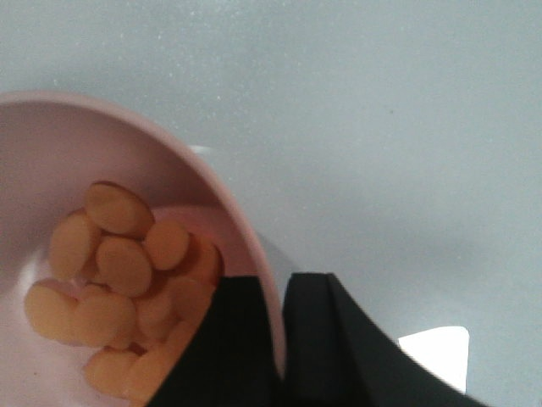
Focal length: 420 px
As for point (276,364) and point (453,43), the farther away is point (453,43).
Point (73,271) sits 146 millimetres from the camera.
The distance from the camera to point (68,60) is 166 millimetres.
From where the picture was taken, point (146,332) is about 146 millimetres away.
The distance from the camera to point (175,306) is 143 millimetres.
The range from the camera to point (396,237) is 151 millimetres.
